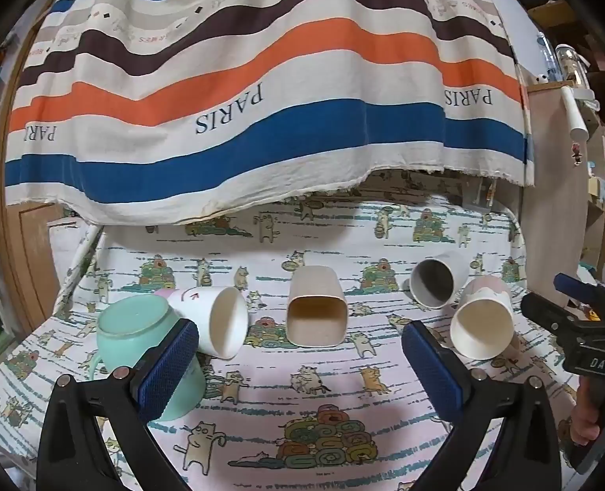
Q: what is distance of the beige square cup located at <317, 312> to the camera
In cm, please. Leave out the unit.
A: 32.3
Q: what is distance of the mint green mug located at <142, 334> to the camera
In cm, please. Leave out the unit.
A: 13.6
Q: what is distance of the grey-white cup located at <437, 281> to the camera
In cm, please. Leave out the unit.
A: 39.5
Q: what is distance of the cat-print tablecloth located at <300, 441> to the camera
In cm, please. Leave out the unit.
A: 14.2
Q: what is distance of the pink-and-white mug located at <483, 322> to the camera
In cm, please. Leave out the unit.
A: 23.0
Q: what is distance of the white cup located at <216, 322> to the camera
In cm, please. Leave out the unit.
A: 26.1
